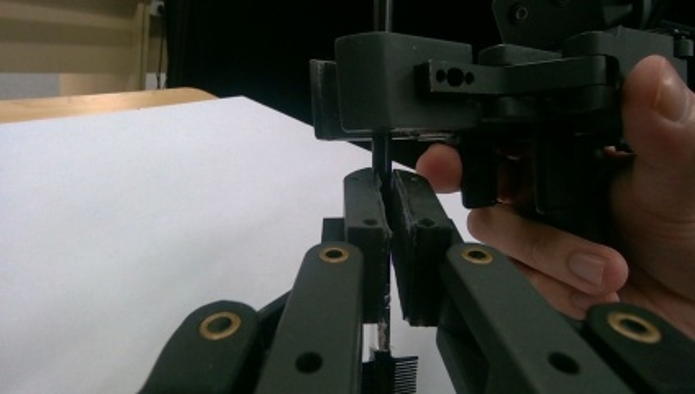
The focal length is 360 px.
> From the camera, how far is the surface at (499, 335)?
53 mm
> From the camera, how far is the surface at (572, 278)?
132 mm
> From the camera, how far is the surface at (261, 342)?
60 mm
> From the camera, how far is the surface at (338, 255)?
75 mm
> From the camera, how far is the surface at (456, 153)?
153 mm
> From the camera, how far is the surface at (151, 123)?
402 mm
